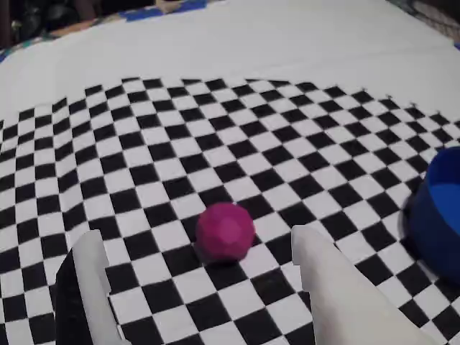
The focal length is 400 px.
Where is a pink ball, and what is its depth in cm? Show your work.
Location: (226, 231)
Edges: (196, 231), (254, 231)
Apparent span = 254 - 196 = 58 px
Actual span ≈ 3.3 cm
Depth = focal length × actual span / apparent span = 400 × 3.3 / 58 = 22.8 cm
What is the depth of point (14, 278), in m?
0.200
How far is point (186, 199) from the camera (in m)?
0.266
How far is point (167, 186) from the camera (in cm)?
27.4
